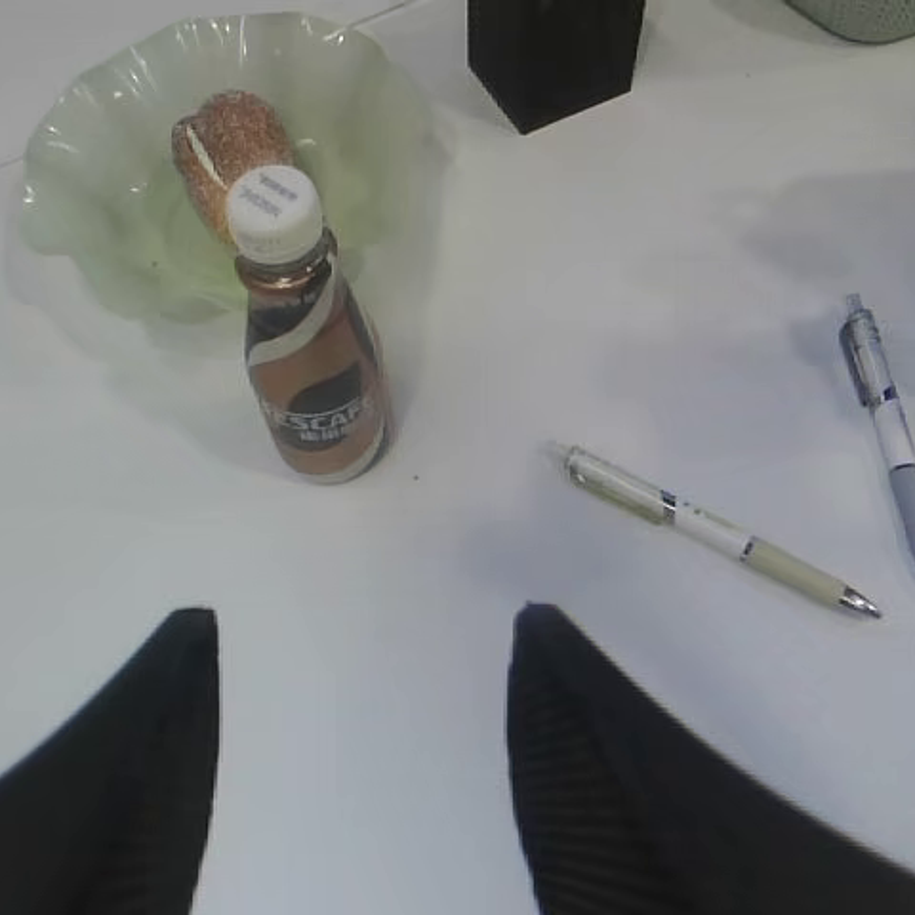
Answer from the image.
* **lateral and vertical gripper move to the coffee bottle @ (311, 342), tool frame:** left: 1 in; down: 1 in
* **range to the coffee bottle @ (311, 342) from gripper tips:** 10 in
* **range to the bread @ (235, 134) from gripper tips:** 16 in
